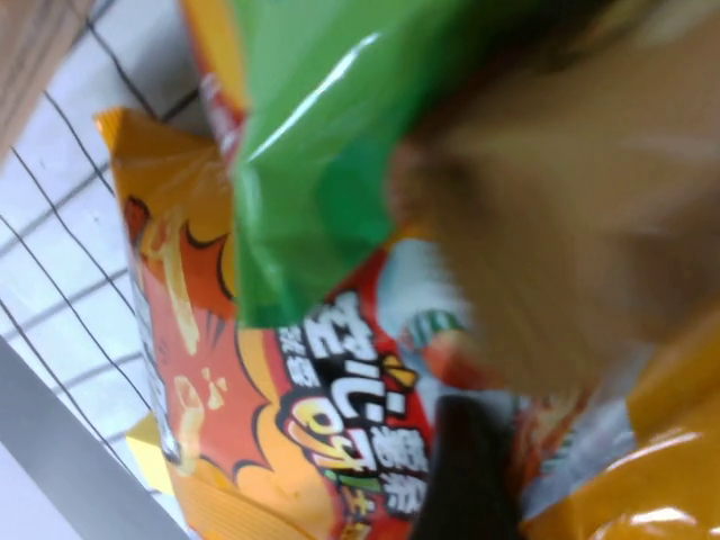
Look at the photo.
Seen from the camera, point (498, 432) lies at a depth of 10.2 cm.
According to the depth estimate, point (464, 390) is 10.8 cm from the camera.
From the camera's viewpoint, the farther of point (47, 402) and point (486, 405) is point (47, 402).
